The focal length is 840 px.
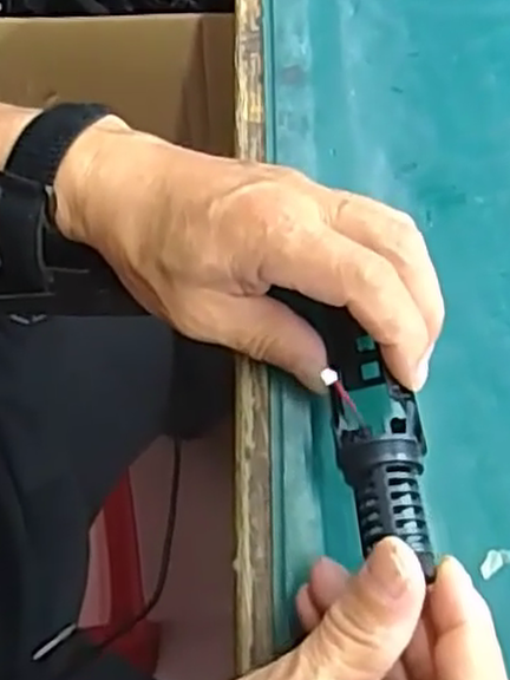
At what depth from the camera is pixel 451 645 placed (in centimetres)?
26.3

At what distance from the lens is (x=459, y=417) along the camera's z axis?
0.352 meters

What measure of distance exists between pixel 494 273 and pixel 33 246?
0.645 ft

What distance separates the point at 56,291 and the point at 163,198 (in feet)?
0.284

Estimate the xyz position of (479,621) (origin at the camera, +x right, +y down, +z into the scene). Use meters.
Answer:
(0.069, 0.083, 0.265)

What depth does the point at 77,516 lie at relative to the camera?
57.9 centimetres

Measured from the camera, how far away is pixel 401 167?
38.0 centimetres

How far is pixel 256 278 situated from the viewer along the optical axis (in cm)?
30.5

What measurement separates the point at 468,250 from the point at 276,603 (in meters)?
0.168

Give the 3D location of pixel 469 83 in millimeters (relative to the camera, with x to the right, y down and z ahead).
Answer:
(105, -125, 390)

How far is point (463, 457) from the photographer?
0.348 metres

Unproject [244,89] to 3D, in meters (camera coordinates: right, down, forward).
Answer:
(-0.005, -0.121, 0.390)

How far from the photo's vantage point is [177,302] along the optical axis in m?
0.319

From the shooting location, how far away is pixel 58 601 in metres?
0.586

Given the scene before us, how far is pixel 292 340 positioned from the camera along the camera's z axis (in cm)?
32.5
